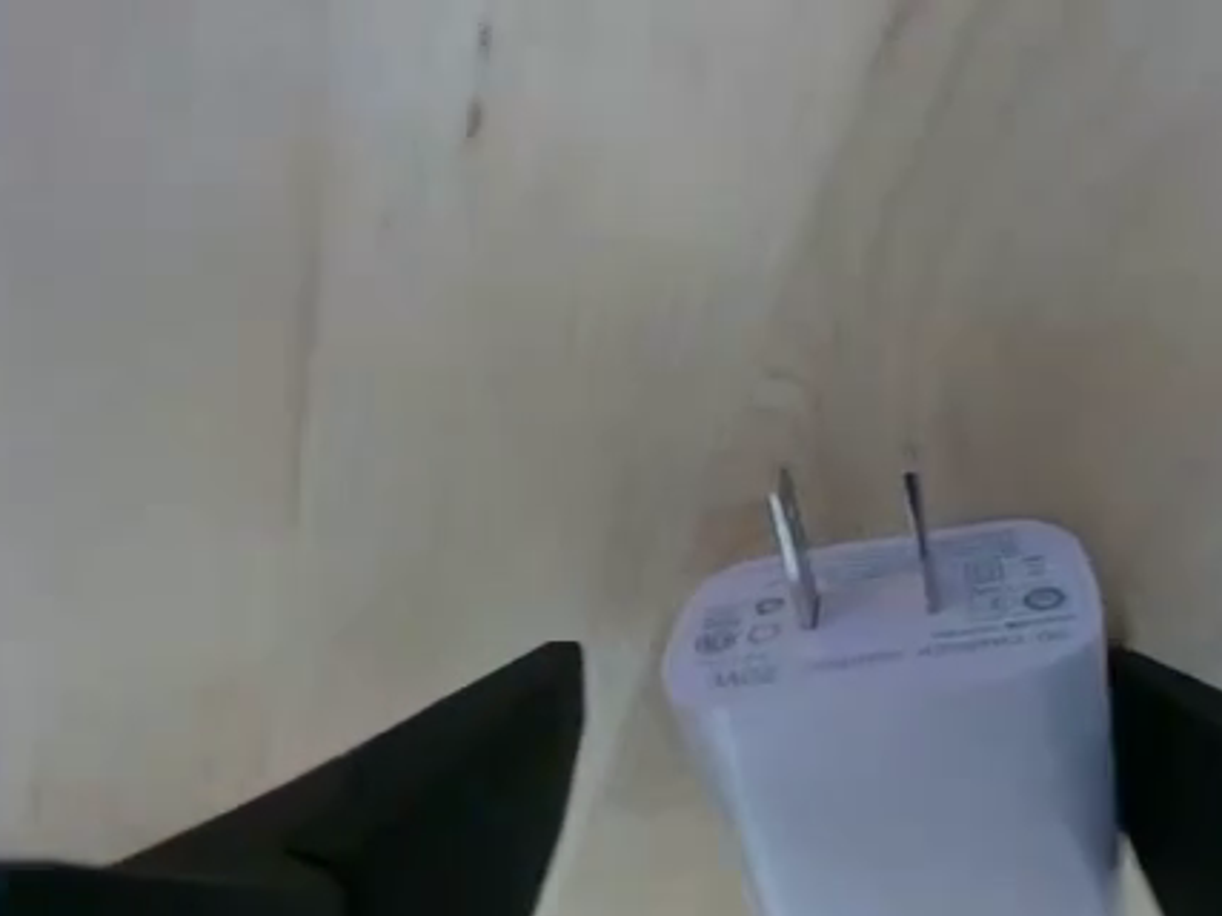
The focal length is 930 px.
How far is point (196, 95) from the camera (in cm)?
9.3
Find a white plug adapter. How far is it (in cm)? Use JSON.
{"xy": [897, 728], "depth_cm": 8.5}
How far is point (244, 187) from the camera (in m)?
0.10
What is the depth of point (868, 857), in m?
0.09
